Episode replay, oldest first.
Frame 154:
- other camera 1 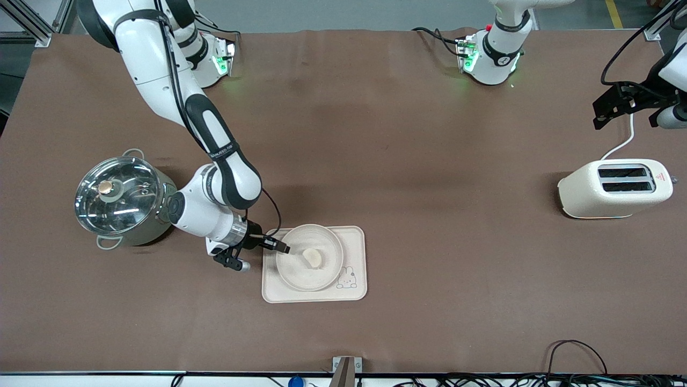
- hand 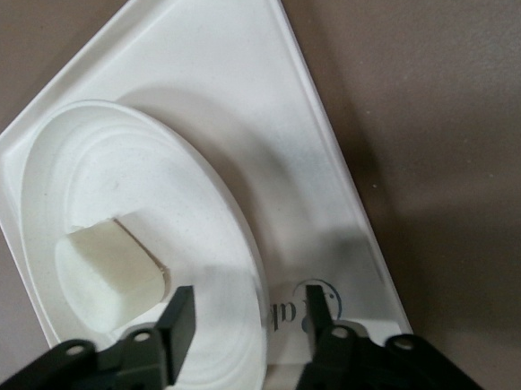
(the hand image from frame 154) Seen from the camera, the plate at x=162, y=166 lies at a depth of 7.6 in.
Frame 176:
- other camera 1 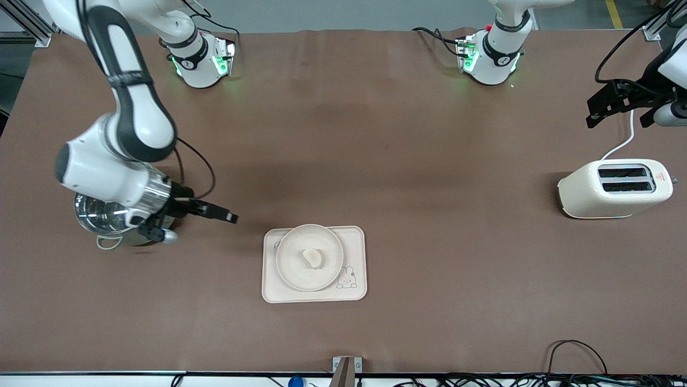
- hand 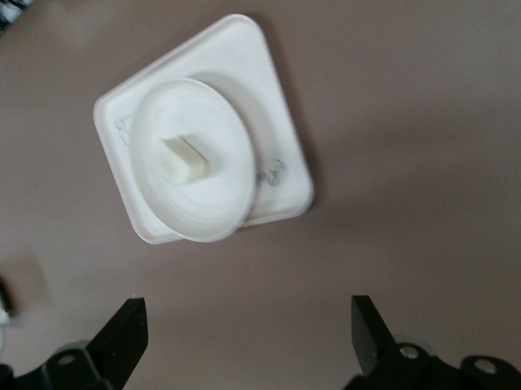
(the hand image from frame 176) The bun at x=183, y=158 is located 10.5 in from the end effector's fingertips.
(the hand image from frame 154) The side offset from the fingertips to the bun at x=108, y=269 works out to 3.1 in to the left.
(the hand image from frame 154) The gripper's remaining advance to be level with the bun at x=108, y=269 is 1.0 in.
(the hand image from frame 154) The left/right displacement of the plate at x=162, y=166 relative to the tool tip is 2.0 in to the left.
